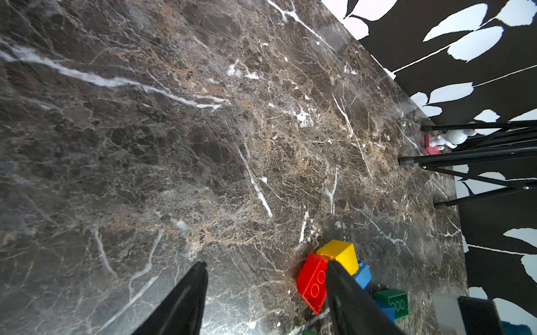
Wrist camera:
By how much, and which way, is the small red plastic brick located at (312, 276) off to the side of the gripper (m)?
right 0.054 m

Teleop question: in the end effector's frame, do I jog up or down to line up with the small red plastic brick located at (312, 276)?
down

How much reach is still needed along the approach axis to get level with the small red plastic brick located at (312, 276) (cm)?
7.2 cm

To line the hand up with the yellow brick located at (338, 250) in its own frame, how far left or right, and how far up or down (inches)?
right 3.7 in; down 4.4 in

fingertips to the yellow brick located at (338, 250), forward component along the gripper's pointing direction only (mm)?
103 mm

